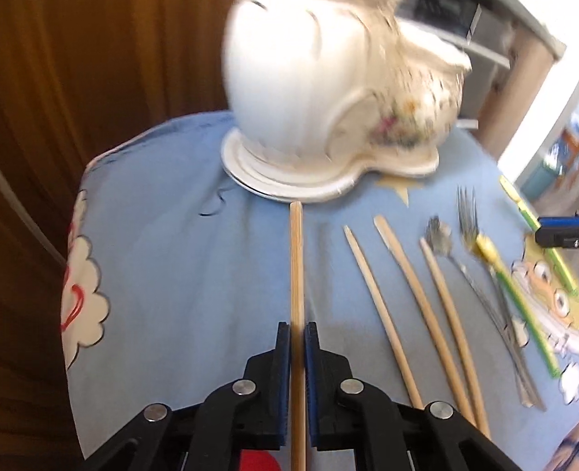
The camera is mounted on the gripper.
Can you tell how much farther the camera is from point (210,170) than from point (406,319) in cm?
4.7 centimetres
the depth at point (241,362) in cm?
12.9 centimetres
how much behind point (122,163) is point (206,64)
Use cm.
12.6 centimetres
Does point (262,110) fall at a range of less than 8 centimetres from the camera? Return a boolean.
False
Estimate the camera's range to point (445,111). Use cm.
15.9 centimetres
